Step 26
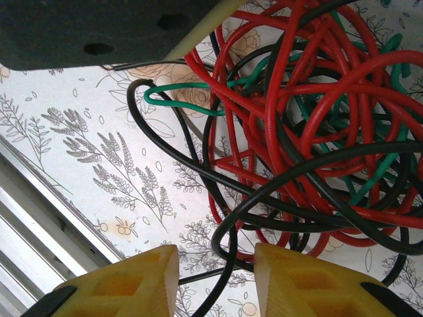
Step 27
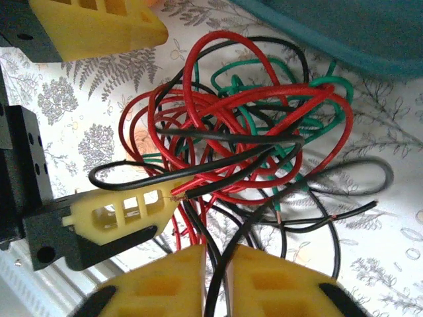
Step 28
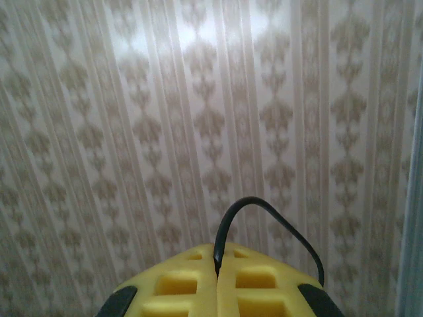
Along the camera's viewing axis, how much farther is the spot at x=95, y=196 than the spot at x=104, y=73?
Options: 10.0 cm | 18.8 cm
10.0 cm
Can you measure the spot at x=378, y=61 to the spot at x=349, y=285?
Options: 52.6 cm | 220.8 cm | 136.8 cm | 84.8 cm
52.6 cm
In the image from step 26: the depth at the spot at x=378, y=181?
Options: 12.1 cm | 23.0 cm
12.1 cm
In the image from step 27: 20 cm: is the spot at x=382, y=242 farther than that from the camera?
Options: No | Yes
No
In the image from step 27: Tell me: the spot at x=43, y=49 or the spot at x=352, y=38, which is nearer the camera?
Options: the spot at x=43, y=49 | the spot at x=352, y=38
the spot at x=43, y=49
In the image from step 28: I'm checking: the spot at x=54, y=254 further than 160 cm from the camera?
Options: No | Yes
No
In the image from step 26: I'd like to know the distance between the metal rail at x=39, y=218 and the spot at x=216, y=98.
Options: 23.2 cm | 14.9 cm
14.9 cm
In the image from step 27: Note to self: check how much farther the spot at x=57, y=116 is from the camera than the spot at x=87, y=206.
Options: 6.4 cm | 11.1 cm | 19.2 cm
19.2 cm
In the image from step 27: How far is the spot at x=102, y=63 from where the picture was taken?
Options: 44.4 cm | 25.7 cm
25.7 cm
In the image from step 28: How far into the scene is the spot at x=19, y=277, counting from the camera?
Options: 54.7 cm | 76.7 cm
76.7 cm
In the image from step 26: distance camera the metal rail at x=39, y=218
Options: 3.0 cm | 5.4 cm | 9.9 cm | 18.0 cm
18.0 cm
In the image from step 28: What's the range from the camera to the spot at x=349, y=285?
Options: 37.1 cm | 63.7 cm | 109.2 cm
63.7 cm
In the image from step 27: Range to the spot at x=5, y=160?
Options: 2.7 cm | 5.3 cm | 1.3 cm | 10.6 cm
10.6 cm
